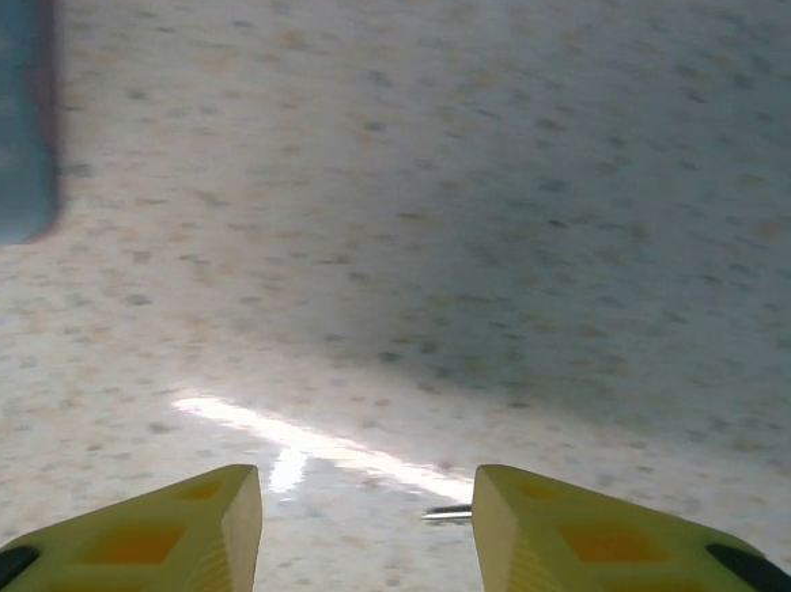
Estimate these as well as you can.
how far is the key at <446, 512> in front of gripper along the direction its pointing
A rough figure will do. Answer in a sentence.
Measured along the approach axis, the fingertips are short of the key at <446, 512> by 3 centimeters.

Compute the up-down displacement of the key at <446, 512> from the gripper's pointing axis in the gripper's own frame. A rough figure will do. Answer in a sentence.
On the wrist cam picture, the key at <446, 512> is away from where the fingers aim, vertically, by 4 centimeters down.

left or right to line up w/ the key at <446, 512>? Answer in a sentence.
For alignment with the key at <446, 512>, the direction of travel is right.

